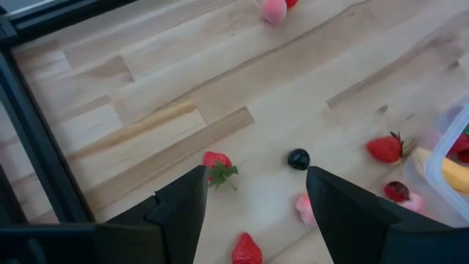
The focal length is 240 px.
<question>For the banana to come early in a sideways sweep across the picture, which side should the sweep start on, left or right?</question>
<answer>Right</answer>
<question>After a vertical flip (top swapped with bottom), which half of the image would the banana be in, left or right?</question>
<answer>Right</answer>
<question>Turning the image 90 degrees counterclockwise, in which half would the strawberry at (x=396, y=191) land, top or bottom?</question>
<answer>Top</answer>
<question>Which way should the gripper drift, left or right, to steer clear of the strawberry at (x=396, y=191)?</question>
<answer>Left</answer>
